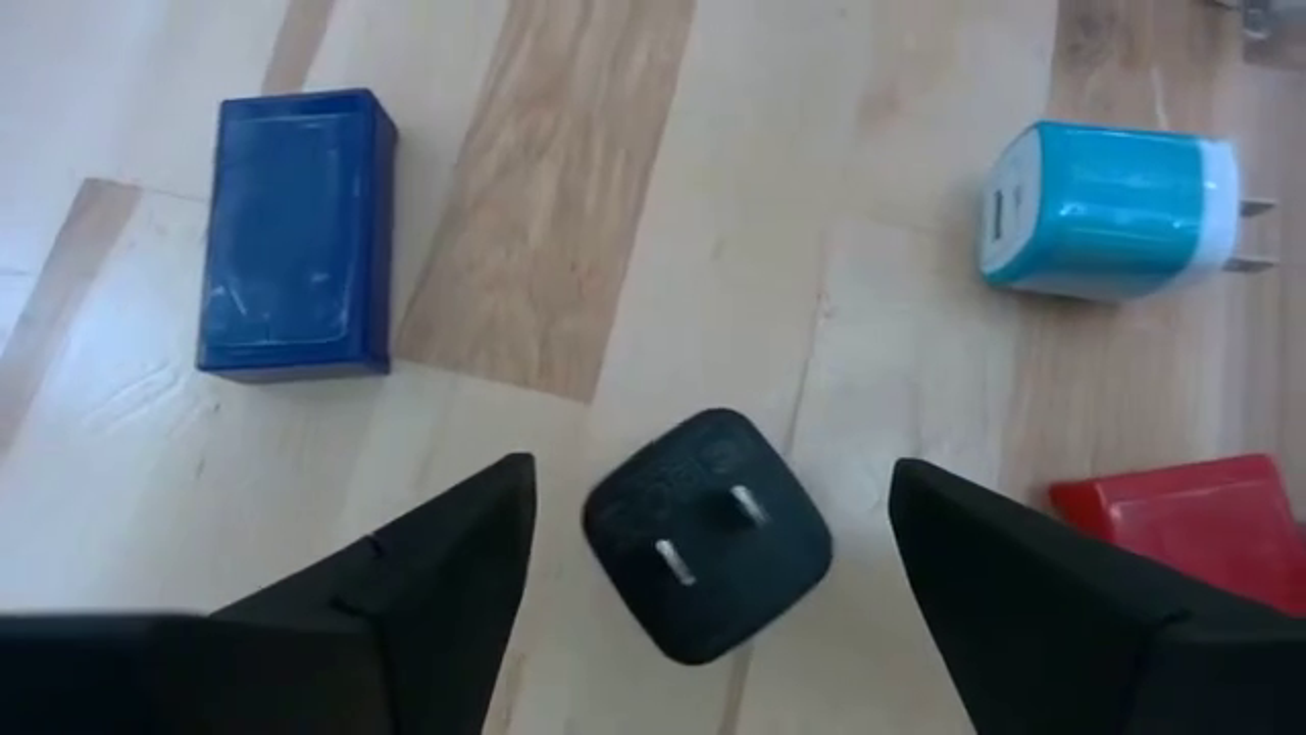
Operator: To protect a centred gripper from the teal charger, on which side should a bumper pad go, right or left?
Robot: right
Operator: If rows were numbered upward starting from the bottom edge, which of the black plug cube near 711,535 or the teal charger would be in a higher-numbered row?
Robot: the teal charger
Operator: If this photo were printed on thin paper and viewed from the front, which side would the teal charger be on, left or right?
Robot: right
